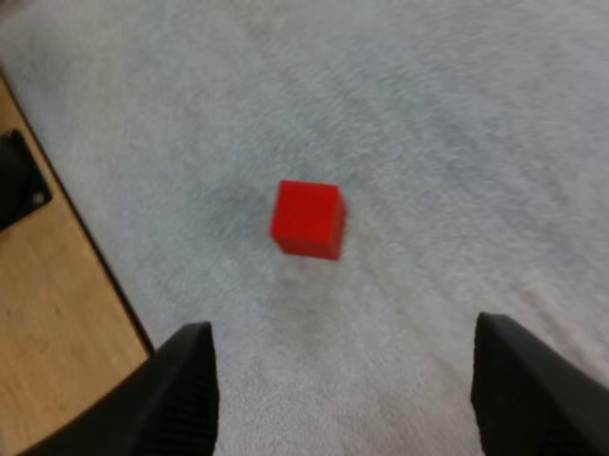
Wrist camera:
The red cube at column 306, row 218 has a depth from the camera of 362 mm.
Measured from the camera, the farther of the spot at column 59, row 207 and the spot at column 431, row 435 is the spot at column 59, row 207.
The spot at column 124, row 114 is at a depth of 463 mm.
